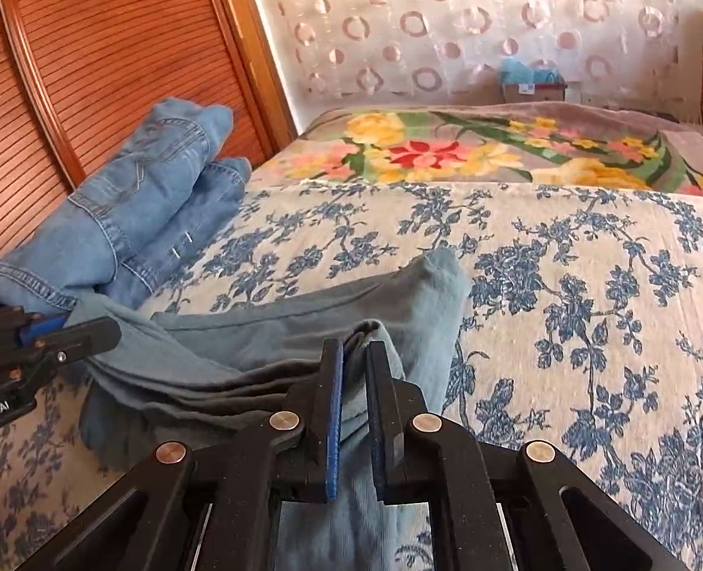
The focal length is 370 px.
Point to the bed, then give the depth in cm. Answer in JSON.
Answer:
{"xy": [630, 289], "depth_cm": 18.2}

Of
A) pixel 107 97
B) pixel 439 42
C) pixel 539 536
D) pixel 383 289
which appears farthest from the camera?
pixel 439 42

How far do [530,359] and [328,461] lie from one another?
142mm

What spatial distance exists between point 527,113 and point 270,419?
1228 millimetres

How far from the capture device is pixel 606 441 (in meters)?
0.13

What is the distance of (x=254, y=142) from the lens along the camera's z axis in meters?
1.21

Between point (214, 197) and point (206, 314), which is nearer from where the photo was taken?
point (206, 314)

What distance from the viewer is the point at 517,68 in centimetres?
144.6

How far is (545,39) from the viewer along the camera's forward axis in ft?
4.30

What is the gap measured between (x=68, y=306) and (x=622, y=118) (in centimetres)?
138.1

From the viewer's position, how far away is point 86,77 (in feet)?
1.99

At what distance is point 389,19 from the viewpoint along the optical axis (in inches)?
60.54

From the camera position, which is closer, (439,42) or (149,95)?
(149,95)

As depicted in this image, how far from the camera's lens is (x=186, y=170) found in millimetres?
297

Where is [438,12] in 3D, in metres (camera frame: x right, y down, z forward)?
(0.441, -1.348, 1.423)

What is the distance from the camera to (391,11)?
150.2cm

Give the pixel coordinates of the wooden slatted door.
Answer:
[64, 39]

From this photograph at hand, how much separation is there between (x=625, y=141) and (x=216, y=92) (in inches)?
50.57

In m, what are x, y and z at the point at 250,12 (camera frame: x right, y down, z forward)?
(-0.591, -1.553, 1.624)
